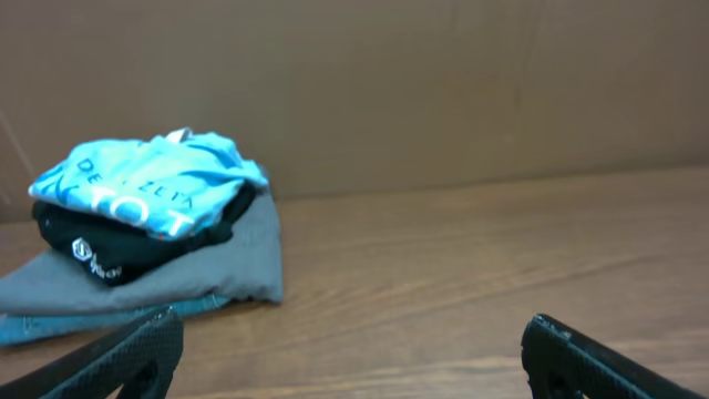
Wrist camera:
To get the tool pointing straight at the blue cloth at (23, 328), which way do I go and by how much (cm)?
Answer:
Left by 33.0 cm and down by 19.9 cm
Ignoring left-right and up-down, how far ahead of the fingers along the approach axis is the blue cloth at (23, 328) (cm)?
Answer:
19.1 cm
